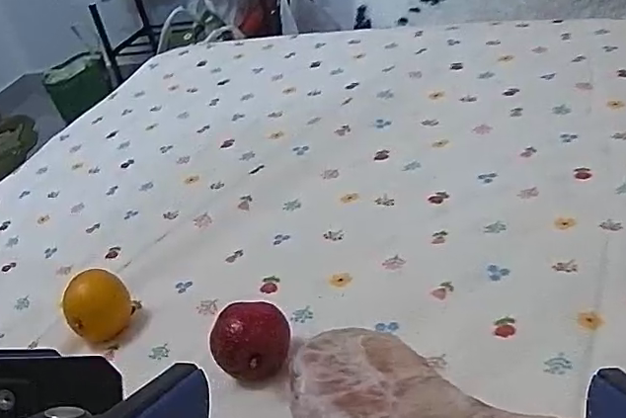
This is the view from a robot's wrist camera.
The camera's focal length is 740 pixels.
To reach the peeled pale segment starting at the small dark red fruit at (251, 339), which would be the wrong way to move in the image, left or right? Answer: Left.
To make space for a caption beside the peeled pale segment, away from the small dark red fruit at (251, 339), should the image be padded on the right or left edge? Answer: Right.
